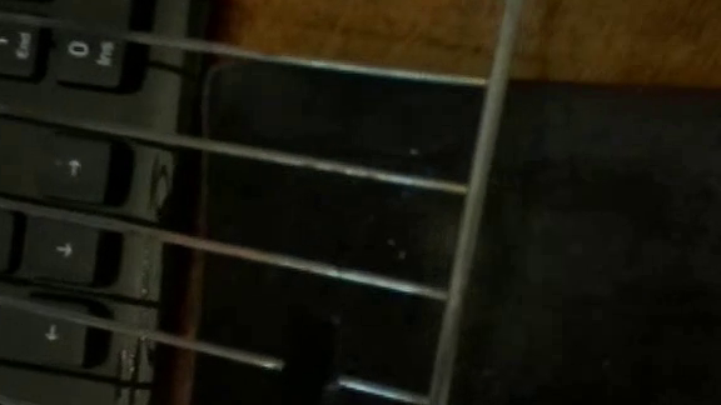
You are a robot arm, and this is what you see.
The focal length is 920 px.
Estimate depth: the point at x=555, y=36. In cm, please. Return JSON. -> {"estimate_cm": 20.7}
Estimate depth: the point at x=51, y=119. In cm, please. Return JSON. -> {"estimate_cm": 21.9}
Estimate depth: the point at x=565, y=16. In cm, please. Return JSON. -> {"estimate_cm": 20.7}
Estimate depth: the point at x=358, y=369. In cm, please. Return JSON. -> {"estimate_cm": 20.3}
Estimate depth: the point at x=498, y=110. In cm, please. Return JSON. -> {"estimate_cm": 19.7}
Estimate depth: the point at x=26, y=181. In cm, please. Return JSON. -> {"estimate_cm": 21.8}
